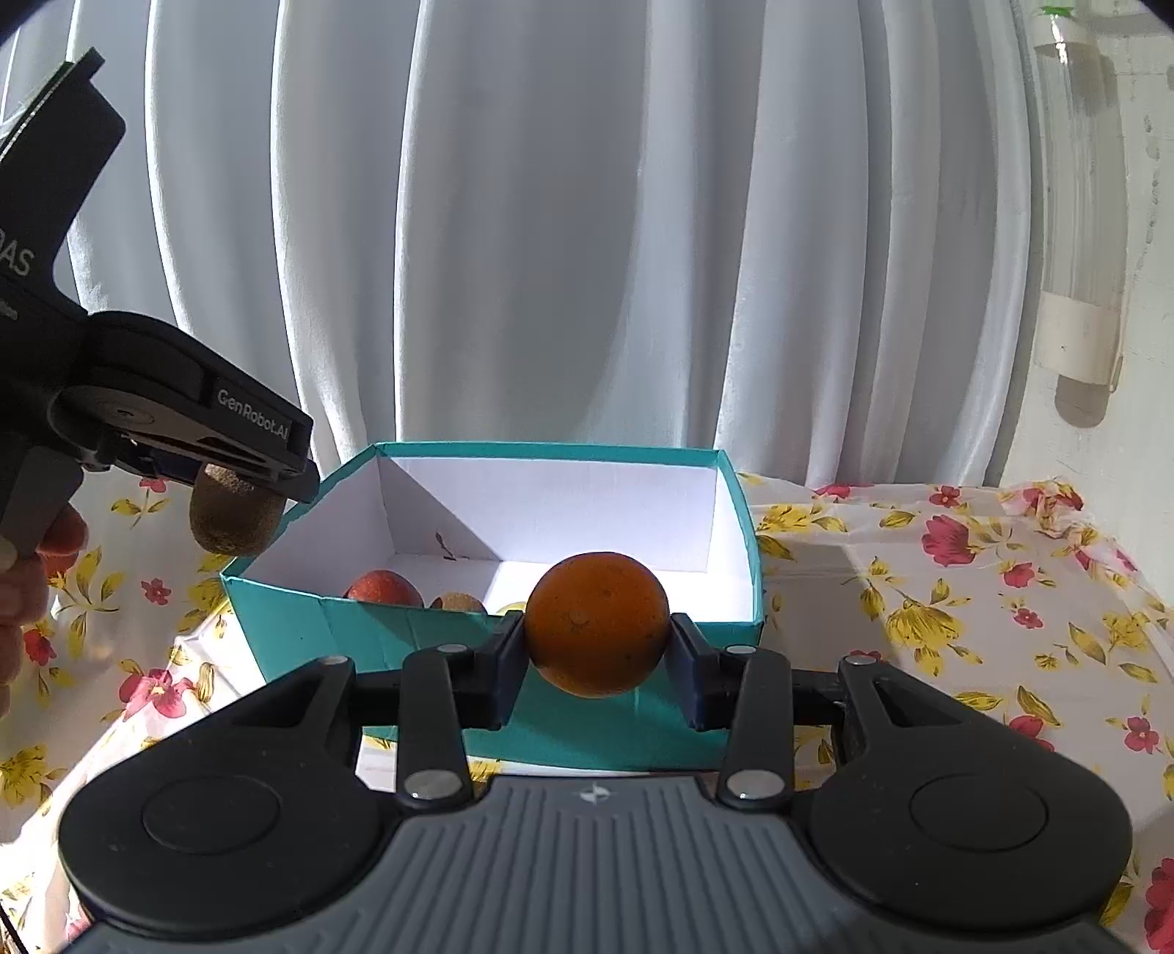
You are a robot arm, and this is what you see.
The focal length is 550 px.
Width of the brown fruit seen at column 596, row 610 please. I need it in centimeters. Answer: 3 cm
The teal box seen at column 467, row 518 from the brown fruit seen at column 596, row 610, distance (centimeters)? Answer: 35 cm
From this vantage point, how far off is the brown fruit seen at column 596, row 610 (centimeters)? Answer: 12 cm
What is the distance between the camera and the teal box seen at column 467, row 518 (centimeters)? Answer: 45 cm
